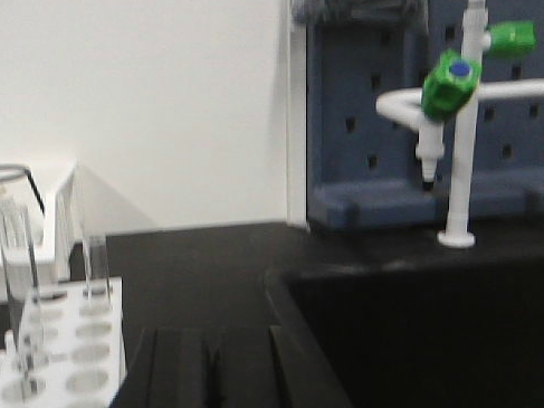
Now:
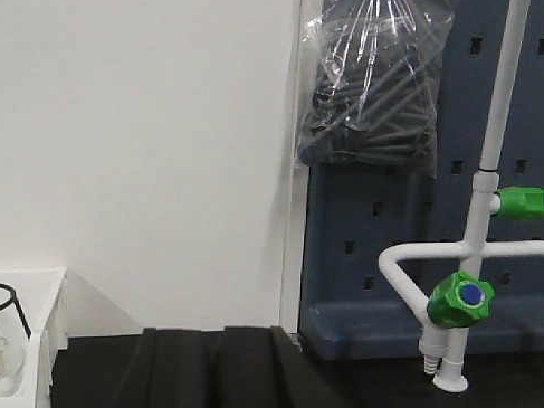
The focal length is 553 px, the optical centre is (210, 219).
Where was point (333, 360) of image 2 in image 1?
[341, 228]
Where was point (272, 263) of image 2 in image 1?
[276, 149]
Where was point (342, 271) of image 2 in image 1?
[345, 149]
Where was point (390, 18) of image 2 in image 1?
out of view
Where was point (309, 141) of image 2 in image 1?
[303, 1]
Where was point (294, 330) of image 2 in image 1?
[302, 218]
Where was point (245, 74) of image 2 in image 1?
out of view
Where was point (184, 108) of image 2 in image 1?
out of view
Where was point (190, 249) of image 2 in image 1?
[195, 139]
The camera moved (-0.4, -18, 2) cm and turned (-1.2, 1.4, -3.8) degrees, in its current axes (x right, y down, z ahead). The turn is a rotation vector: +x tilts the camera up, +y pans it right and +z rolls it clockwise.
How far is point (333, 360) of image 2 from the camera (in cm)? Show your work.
Same point in image 1: (341, 228)
Lens distortion: small
Corrected for the turn = (341, 228) rotated by (1.2, -1.4, 3.8) degrees = (326, 225)
Shift in y = 225 - 360 = -135 px
Pixels from centre = 225 - 219 = 6 px
Depth = (focal length * move down - pixels from centre * move ahead) / shift = (553 * (-18) - 6 * 2) / (-135) = (-9954 - 12) / (-135) = -9966 / (-135) = 73.8 cm
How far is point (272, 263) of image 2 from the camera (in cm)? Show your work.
Same point in image 1: (276, 149)
Lens distortion: small
Corrected for the turn = (276, 149) rotated by (1.2, -1.4, 3.8) degrees = (267, 142)
Shift in y = 142 - 263 = -121 px
Pixels from centre = 142 - 219 = -77 px
Depth = (focal length * move down - pixels from centre * move ahead) / shift = (553 * (-18) - (-77) * 2) / (-121) = (-9954 - (-154)) / (-121) = -9800 / (-121) = 81.0 cm
